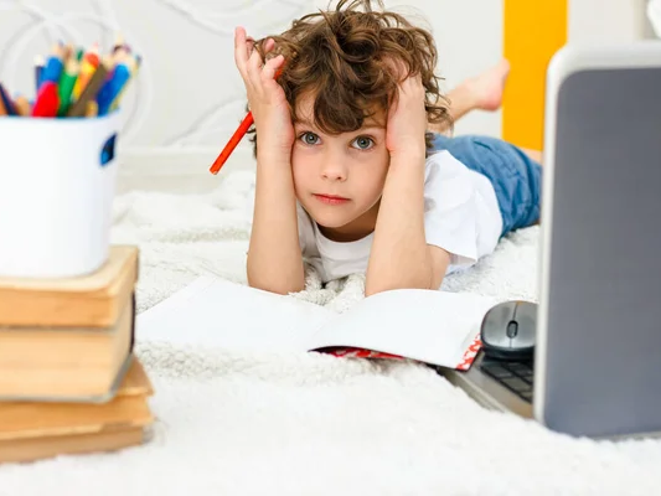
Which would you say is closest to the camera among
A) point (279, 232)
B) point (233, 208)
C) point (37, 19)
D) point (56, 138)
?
point (56, 138)

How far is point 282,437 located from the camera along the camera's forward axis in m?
0.65

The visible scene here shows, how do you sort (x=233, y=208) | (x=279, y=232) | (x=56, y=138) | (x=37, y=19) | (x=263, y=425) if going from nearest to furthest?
(x=56, y=138), (x=263, y=425), (x=279, y=232), (x=233, y=208), (x=37, y=19)

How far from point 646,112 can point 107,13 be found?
226cm

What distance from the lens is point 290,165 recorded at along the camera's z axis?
1.10 metres

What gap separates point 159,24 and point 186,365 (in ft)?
6.77

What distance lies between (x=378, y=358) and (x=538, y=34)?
216 centimetres

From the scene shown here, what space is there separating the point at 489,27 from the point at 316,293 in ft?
6.23

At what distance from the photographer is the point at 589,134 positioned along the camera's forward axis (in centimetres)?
56

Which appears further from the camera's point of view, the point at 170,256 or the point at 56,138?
the point at 170,256

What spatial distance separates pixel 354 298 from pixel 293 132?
21 centimetres

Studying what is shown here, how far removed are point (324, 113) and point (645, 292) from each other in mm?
520

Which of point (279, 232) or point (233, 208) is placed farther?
point (233, 208)

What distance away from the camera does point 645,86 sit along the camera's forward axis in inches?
22.2

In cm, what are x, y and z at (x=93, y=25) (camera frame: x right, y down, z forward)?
(-66, -62, 259)

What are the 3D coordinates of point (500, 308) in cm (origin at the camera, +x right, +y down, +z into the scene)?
(14, 5, 78)

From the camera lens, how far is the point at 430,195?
1178mm

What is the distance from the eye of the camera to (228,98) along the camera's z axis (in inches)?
108

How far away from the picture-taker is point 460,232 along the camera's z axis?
1179 millimetres

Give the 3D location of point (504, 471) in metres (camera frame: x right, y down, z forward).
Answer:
(0.11, 0.14, 0.59)

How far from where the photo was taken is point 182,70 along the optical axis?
2699mm

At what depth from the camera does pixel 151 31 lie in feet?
8.70
